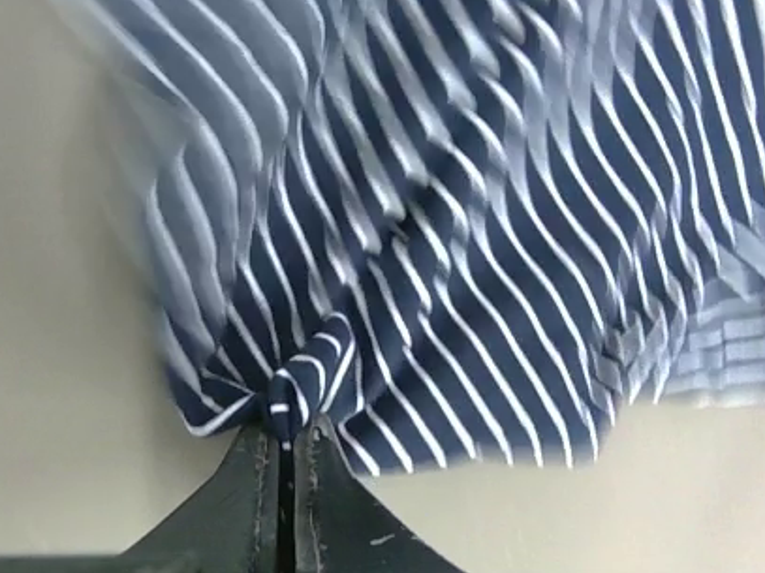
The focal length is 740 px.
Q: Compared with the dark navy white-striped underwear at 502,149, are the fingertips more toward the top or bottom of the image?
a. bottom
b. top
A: a
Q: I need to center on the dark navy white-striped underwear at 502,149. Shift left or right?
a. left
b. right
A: b
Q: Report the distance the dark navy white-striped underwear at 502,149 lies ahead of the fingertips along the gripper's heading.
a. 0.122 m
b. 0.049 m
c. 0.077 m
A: b
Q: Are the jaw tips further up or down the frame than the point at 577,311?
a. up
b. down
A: b
